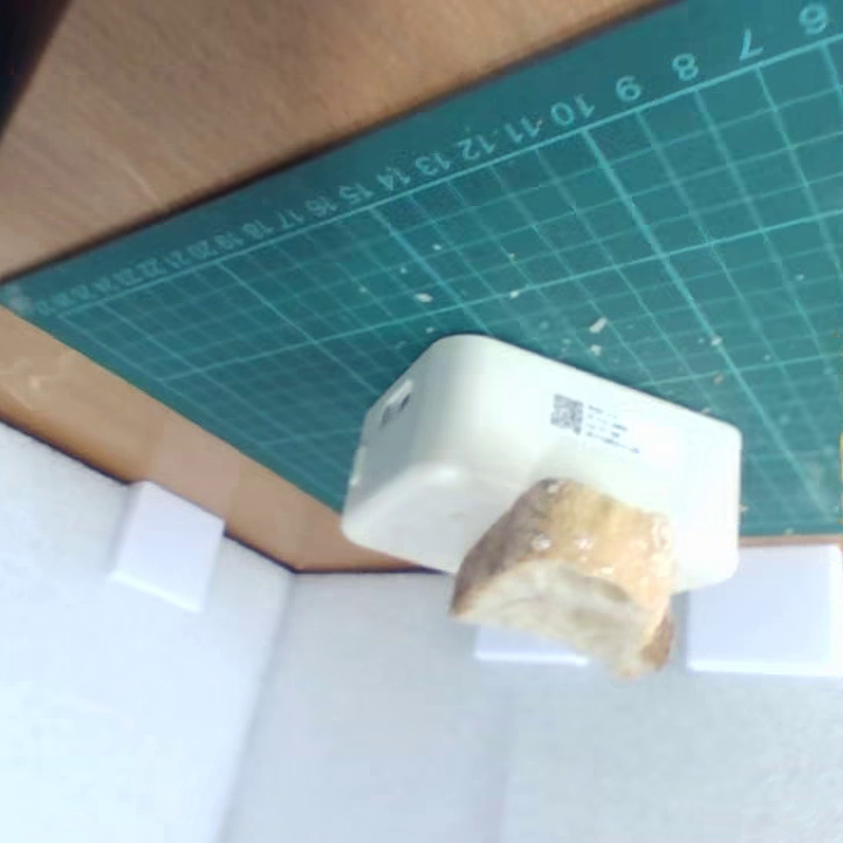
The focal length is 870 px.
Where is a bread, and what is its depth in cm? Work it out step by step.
Location: (568, 569)
Opposite edges: (481, 537), (669, 604)
Apparent span = √((669 − 481)² + (604 − 537)²) = 200 px
Real span ≈ 7.5 cm
Depth = focal length × real span / apparent span = 870 × 7.5 / 200 = 32.6 cm
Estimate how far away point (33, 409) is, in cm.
50.5
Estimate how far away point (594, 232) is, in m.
0.271
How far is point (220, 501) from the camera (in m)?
0.596
